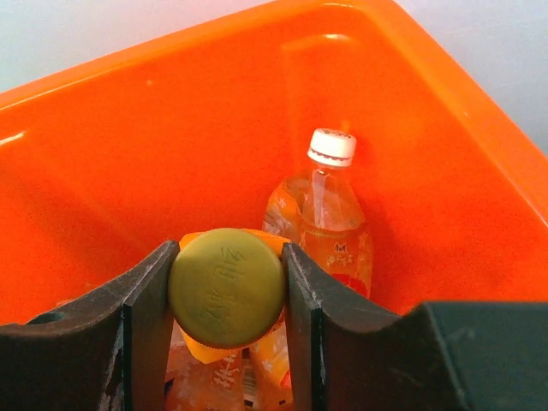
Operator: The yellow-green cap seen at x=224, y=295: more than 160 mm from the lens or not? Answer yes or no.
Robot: No
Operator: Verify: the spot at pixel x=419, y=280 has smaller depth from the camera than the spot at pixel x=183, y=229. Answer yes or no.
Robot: Yes
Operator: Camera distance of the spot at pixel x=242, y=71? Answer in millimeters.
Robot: 239 mm
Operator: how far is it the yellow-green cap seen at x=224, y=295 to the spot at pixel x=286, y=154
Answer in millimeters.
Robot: 201 mm
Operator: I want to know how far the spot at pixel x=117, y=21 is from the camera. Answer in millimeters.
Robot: 280 mm
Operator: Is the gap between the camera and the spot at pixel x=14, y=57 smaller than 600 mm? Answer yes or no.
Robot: Yes
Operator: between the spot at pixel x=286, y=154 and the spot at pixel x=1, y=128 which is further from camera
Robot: The spot at pixel x=286, y=154
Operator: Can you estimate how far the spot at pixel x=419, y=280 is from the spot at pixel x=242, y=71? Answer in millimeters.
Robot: 175 mm
